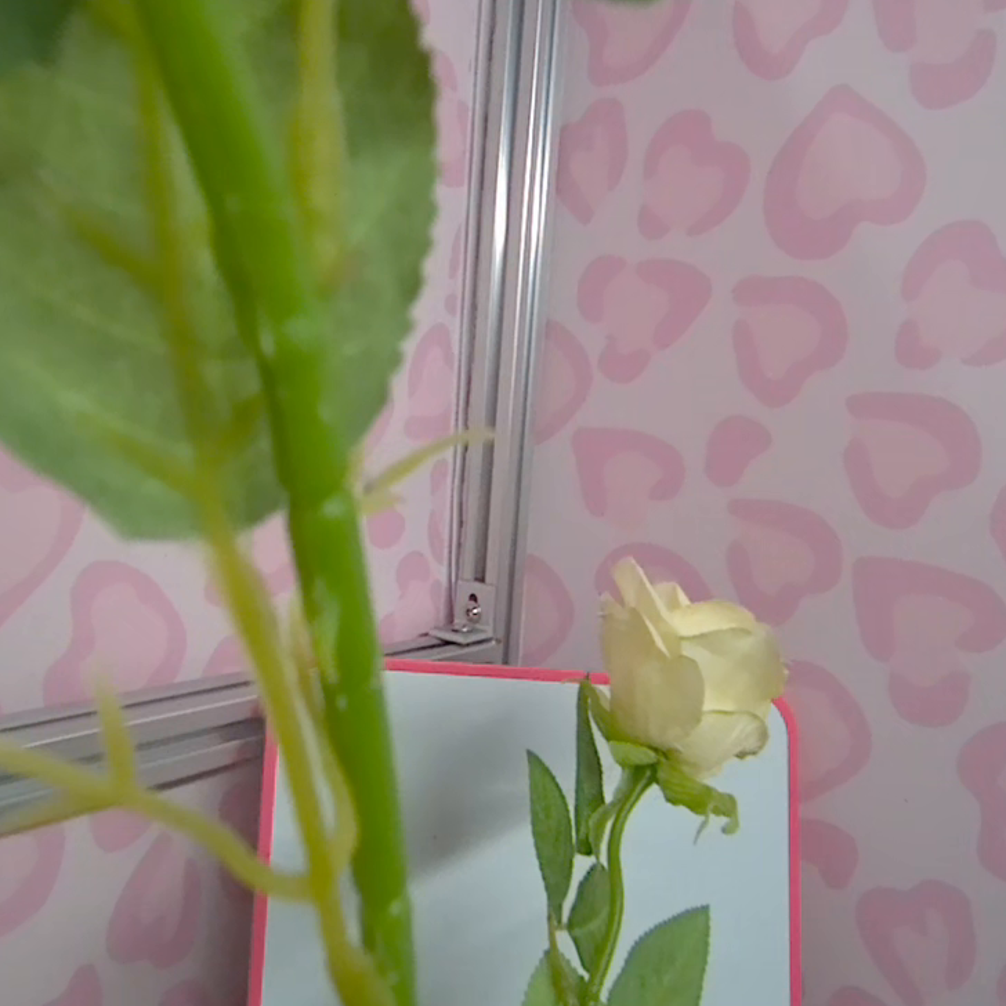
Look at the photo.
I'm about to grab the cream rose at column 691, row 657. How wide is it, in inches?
2.2 inches wide.
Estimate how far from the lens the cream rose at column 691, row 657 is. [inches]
That's 11.3 inches.
